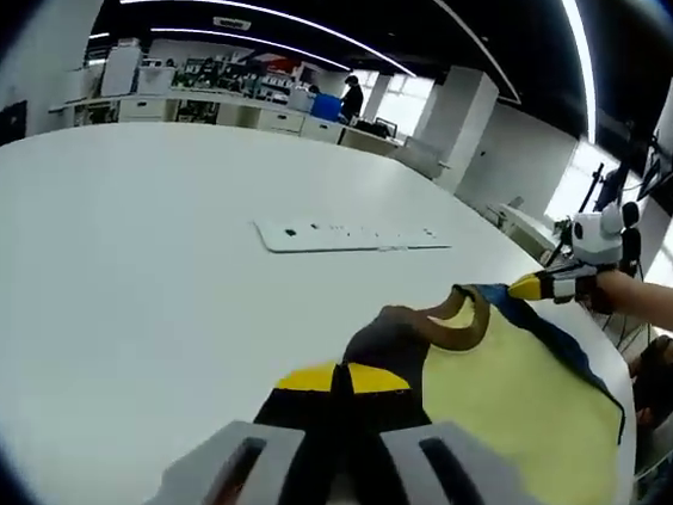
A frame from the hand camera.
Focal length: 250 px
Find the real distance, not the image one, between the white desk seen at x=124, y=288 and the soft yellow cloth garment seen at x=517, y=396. roughly 30.2cm
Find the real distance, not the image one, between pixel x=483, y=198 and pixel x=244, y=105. roughly 439.3cm
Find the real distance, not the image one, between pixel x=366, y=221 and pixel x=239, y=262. roughly 19.0cm
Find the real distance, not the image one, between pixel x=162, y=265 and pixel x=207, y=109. roughly 455.4cm
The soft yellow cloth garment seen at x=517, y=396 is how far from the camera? roughly 13.9cm
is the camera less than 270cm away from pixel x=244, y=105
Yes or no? yes
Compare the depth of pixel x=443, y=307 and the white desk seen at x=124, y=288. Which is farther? pixel x=443, y=307
